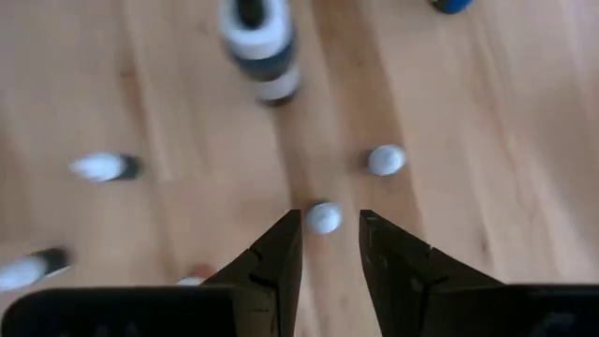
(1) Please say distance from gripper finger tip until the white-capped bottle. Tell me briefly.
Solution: Distance from the fingertips to the white-capped bottle: 0.066 meters.
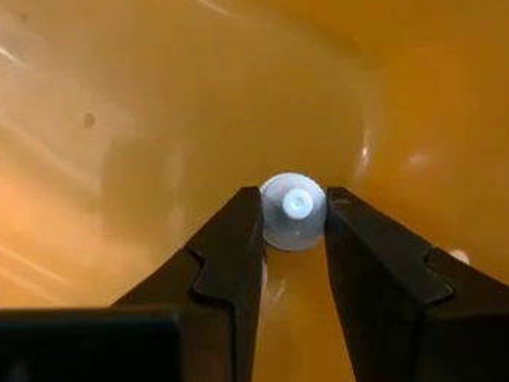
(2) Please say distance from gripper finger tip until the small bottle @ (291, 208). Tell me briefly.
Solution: Distance from the fingertips to the small bottle @ (291, 208): 0.007 meters.
